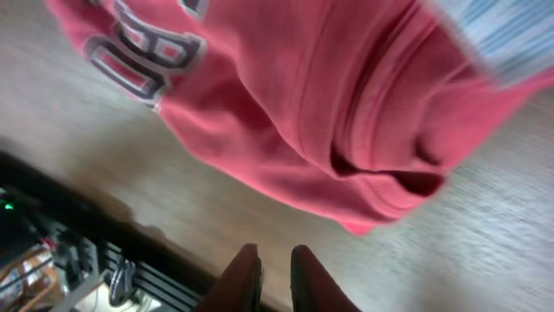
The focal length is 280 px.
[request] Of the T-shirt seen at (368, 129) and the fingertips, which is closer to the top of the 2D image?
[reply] The T-shirt seen at (368, 129) is closer to the top edge than the fingertips.
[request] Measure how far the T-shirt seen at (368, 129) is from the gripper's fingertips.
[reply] Around 2.4 in, I'd say.
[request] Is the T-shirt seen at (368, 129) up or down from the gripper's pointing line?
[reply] Move up.
